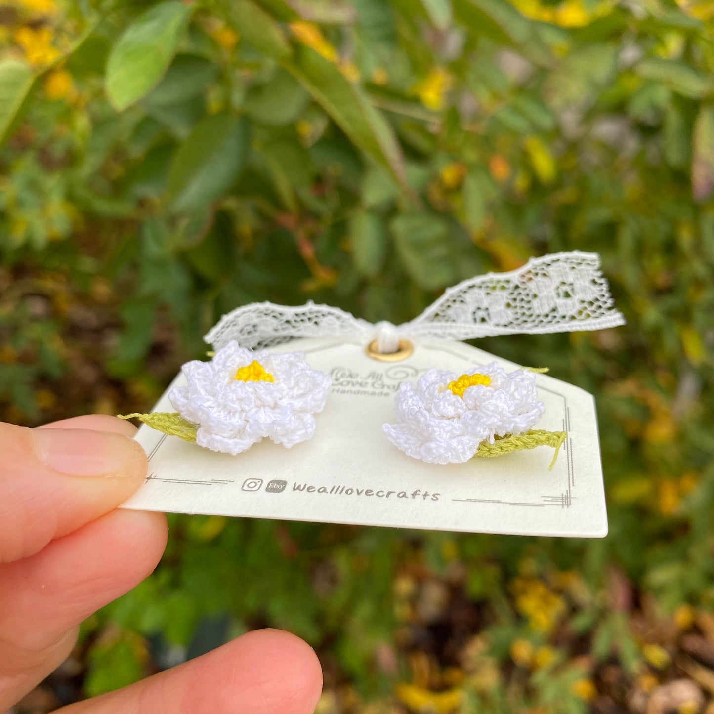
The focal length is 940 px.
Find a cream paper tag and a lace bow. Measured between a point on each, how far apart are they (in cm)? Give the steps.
Cream paper tag: at (380, 466), depth ≈ 10.5 cm
Lace bow: at (449, 314), depth ≈ 12.3 cm
Offset in the image plane ≈ 2.0 cm
Depth offset = 12.3 - 10.5 = 1.8 cm
Distance = √(offset in the image plane² + depth offset²) = √(2.0² + 1.8²) = 2.7 cm
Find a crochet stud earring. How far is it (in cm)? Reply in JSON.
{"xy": [244, 400], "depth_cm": 10.6}
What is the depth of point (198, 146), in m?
0.122
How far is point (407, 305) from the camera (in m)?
0.157
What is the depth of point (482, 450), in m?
0.103
